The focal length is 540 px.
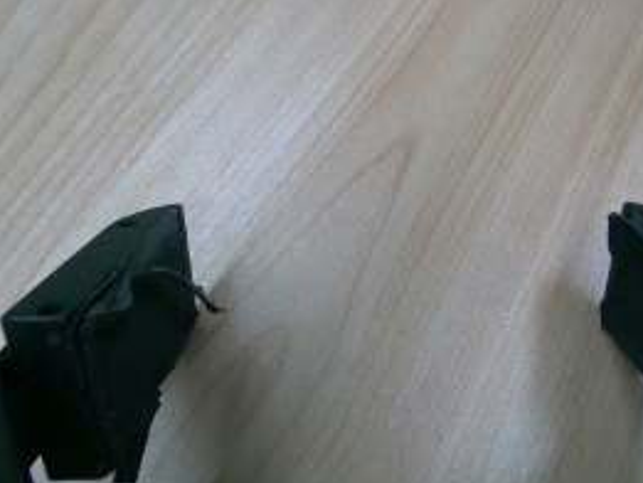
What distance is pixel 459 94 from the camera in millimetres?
121

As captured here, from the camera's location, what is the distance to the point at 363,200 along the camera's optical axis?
111mm

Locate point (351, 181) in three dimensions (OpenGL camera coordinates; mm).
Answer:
(6, 13, -113)

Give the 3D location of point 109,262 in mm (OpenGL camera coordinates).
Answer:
(-28, -3, -72)

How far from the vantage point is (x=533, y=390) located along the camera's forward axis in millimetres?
92

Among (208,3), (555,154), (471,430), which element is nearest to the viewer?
(471,430)

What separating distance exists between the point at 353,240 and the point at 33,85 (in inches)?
3.34

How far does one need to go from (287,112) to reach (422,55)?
0.035 m

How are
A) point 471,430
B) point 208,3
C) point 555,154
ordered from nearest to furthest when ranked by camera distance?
point 471,430, point 555,154, point 208,3

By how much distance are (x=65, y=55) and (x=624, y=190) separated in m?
0.132

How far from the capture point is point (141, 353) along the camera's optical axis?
74mm

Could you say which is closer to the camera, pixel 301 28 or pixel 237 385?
pixel 237 385

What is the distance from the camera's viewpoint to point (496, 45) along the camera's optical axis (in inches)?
4.97

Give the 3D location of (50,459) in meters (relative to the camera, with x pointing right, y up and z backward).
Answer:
(-0.033, -0.026, -0.066)

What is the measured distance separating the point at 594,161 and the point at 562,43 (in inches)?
1.33

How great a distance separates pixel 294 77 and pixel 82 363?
0.085 metres

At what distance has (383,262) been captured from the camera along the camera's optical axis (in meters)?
0.105

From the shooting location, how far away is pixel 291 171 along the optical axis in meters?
0.115

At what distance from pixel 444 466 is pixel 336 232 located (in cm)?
4.8

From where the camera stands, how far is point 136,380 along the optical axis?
7.3 centimetres

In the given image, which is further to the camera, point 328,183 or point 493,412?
point 328,183

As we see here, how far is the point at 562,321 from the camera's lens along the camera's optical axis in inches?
3.82

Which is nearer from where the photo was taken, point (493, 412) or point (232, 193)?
point (493, 412)
